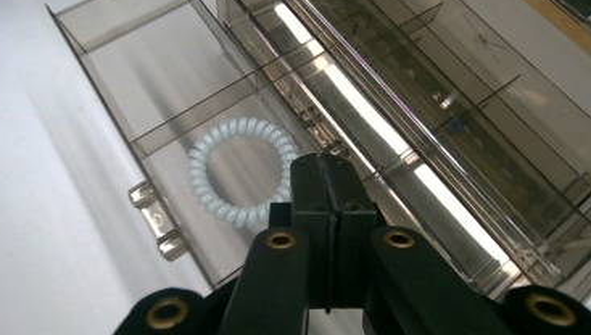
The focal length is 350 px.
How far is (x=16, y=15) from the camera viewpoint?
10.31 inches

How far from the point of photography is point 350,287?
0.261 feet

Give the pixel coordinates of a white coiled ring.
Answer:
[239, 173]

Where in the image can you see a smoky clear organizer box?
(448, 86)

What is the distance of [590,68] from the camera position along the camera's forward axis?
1.056 feet

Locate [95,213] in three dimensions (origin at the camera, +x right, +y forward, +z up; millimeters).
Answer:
(-124, 215, -29)

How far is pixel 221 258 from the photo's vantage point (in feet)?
0.706

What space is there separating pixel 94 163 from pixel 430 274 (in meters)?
0.228

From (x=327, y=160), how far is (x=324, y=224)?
1.34 inches

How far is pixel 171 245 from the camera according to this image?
0.454 ft

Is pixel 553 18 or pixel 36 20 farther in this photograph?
pixel 553 18

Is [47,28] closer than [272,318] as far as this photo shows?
No

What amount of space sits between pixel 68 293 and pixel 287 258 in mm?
192

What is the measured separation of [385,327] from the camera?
0.224 feet

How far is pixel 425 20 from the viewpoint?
25.8 centimetres

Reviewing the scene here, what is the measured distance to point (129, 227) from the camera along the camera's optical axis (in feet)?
0.705

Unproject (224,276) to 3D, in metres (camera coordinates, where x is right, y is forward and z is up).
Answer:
(-0.042, 0.210, -0.065)

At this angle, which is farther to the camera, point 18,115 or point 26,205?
point 18,115
